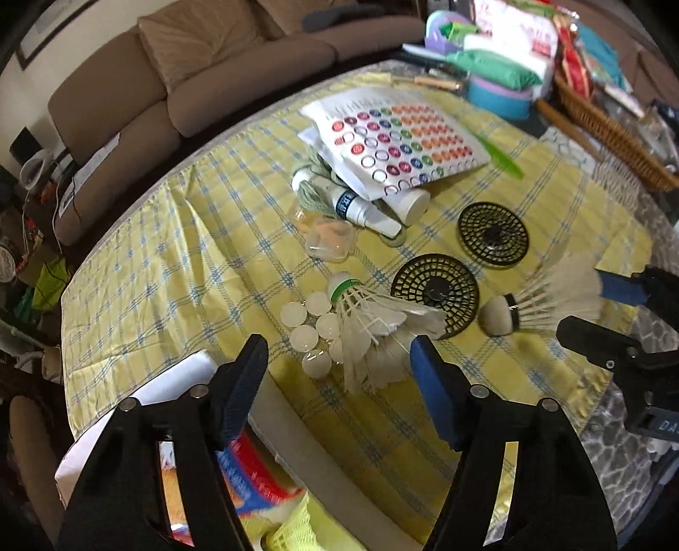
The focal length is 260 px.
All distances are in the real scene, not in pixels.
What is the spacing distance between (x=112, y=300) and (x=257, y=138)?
0.290m

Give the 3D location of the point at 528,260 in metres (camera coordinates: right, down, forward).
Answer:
(0.153, -0.011, 0.171)

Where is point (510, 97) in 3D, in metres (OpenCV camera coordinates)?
(0.240, -0.245, 0.243)

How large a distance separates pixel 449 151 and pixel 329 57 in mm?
855

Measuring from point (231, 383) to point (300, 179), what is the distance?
0.598 feet

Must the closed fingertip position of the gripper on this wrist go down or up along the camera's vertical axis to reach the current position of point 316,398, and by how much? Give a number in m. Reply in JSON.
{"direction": "down", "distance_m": 0.045}

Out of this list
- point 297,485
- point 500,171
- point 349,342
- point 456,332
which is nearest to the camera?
point 297,485

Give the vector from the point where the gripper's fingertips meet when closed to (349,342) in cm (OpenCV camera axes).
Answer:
(0.6, 0.1, 0.5)

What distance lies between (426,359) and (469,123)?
308mm

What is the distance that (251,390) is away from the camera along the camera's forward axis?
0.295ft

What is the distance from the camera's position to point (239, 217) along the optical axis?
0.813 ft

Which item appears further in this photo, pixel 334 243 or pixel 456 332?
pixel 334 243

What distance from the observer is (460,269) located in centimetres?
17.7

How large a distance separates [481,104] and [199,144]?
0.792 meters

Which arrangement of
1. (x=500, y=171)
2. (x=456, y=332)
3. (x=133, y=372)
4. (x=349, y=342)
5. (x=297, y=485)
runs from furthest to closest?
(x=500, y=171)
(x=133, y=372)
(x=456, y=332)
(x=349, y=342)
(x=297, y=485)

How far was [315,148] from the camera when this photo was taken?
0.688ft

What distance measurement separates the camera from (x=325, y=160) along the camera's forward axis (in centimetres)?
20.5

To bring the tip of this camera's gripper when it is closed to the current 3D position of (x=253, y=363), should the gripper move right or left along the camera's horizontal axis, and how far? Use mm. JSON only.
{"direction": "left", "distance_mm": 34}

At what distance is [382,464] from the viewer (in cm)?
12.7

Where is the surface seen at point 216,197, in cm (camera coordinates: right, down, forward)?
(-14.1, -8.9, 27.3)

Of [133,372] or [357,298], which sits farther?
[133,372]

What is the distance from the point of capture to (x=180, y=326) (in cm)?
19.7

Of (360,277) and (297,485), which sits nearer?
(297,485)

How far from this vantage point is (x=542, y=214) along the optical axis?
0.187 m

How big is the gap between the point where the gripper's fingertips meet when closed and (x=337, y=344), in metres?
0.040

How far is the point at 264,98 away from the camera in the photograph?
709 millimetres

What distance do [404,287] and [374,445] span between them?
10.9 centimetres
